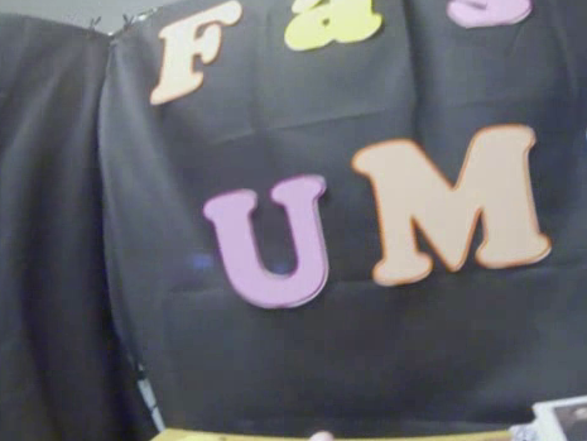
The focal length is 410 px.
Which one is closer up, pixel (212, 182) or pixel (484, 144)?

pixel (484, 144)

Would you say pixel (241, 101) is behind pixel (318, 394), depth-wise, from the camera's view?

yep

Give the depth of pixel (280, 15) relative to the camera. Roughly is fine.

110 cm

